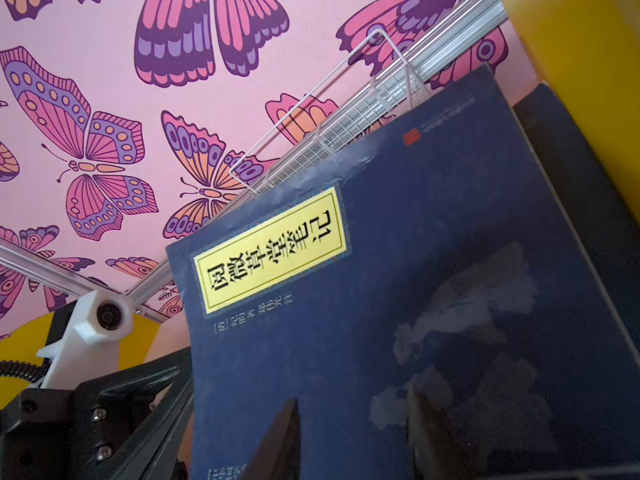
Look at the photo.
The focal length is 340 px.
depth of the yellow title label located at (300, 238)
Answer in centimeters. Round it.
About 14 cm

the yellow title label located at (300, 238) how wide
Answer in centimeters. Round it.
About 3 cm

